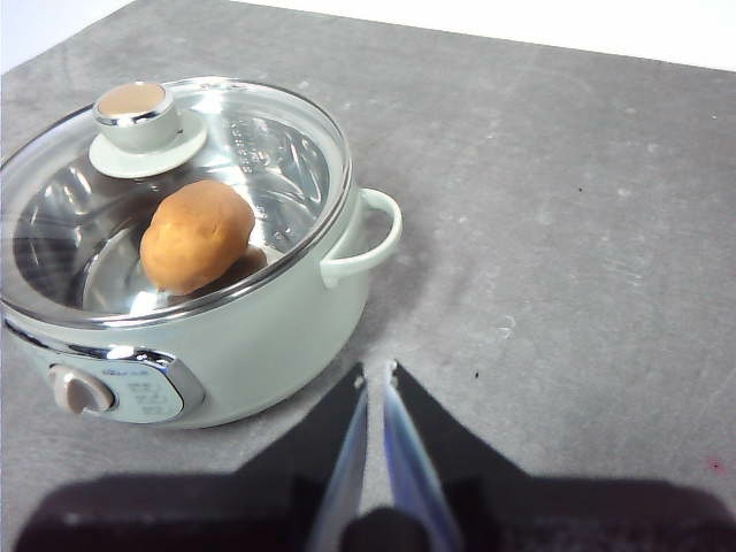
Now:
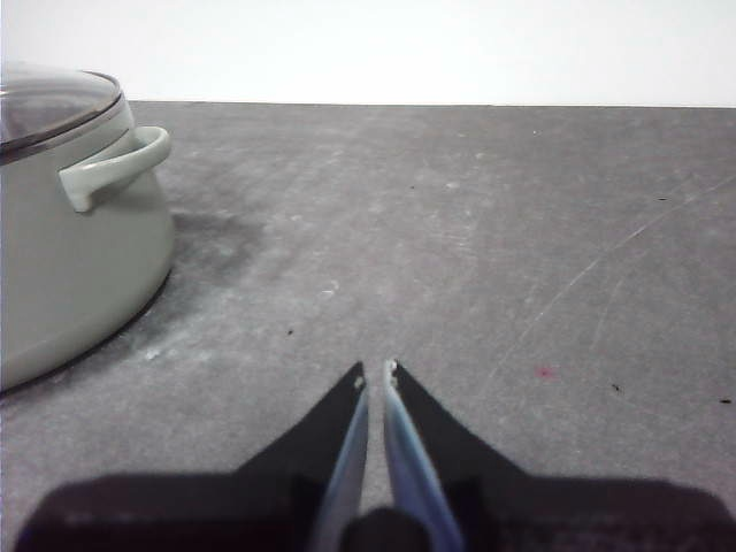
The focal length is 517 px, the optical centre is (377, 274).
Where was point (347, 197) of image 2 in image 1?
[513, 196]
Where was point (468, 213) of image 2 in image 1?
[642, 239]
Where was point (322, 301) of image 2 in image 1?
[502, 341]
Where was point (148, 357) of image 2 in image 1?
hidden
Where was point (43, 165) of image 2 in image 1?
[309, 261]
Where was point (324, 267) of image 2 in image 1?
[499, 295]
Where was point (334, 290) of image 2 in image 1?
[511, 328]
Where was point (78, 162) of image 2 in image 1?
[332, 250]
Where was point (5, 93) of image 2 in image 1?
[221, 112]
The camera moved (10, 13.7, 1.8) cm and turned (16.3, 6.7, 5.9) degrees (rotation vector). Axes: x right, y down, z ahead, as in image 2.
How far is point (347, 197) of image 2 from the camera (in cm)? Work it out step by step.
Same point in image 1: (513, 196)
Lens distortion: small
With the camera's turn undone = (513, 196) rotated by (-16.3, -6.7, -5.9) degrees = (448, 334)
Disparity in y = 334 - 197 = 137 px
Pixels from centre = 334 - 274 = 60 px
Depth = (focal length · move down - pixels from centre · move ahead) / disparity = (517 · 13.7 - 60 · 1.8) / 137 = (7082.9 - 108) / 137 = 6974.9 / 137 = 50.9 cm
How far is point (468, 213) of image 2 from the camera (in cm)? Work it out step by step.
Same point in image 1: (642, 239)
Lens distortion: small
With the camera's turn undone = (642, 239) rotated by (-16.3, -6.7, -5.9) degrees = (575, 362)
Disparity in y = 362 - 213 = 149 px
Pixels from centre = 362 - 274 = 88 px
Depth = (focal length · move down - pixels from centre · move ahead) / disparity = (517 · 13.7 - 88 · 1.8) / 149 = (7082.9 - 158.4) / 149 = 6924.5 / 149 = 46.5 cm
